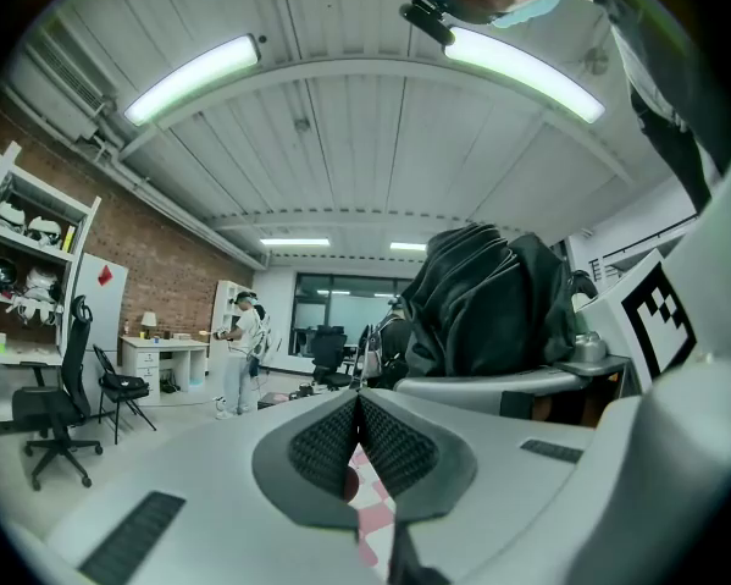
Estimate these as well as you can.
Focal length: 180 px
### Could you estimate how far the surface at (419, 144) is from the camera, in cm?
I'd say 149.9 centimeters.

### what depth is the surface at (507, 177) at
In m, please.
Close to 1.661 meters.

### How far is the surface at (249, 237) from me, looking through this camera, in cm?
It's 343.6 centimeters away.

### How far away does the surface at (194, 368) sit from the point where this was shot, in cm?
219.3 centimeters from the camera.

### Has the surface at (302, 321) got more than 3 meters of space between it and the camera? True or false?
True.

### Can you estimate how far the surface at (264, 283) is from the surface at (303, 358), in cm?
I'd say 217.6 centimeters.

